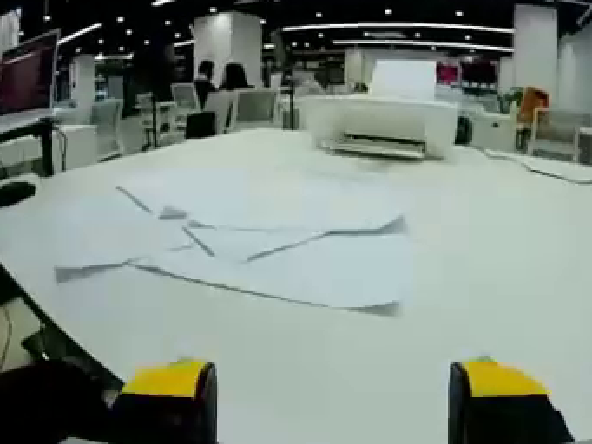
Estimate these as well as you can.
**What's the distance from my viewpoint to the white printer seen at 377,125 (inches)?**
37.6 inches

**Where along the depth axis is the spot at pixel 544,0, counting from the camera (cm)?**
386.5 centimetres

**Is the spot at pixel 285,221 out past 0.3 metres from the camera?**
yep

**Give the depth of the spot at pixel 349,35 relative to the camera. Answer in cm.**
518.8 centimetres

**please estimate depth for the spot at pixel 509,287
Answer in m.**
0.303 metres

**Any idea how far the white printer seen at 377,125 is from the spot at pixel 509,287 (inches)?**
28.8 inches

